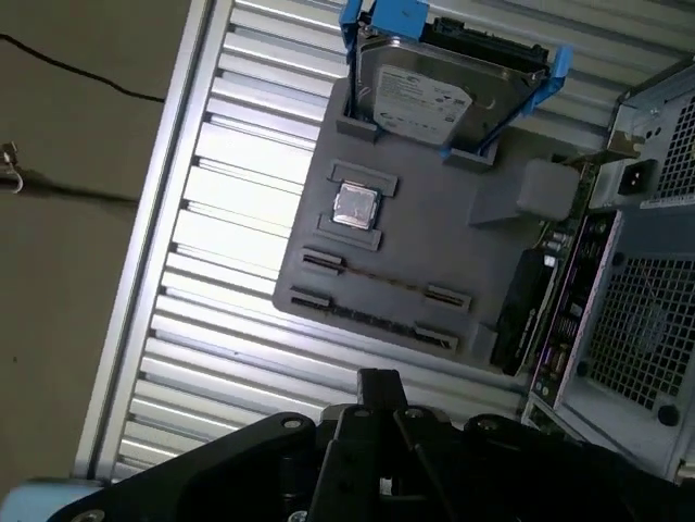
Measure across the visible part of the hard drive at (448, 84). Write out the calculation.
True size ~ 10.0 cm
Edges: (355, 57), (522, 106)
Apparent size = sqrt((522 - 355)**2 + (106 - 57)**2) = 174 px
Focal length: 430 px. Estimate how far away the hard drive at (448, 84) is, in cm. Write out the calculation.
Distance from the camera = focal length * true size / apparent size = 430 * 10.0 / 174 = 24.7 cm
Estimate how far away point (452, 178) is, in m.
0.36
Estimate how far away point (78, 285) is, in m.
1.20
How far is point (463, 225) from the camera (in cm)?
36.4
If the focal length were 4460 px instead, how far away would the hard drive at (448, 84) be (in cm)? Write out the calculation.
Distance from the camera = focal length * true size / apparent size = 4460 * 10.0 / 174 = 256.3 cm
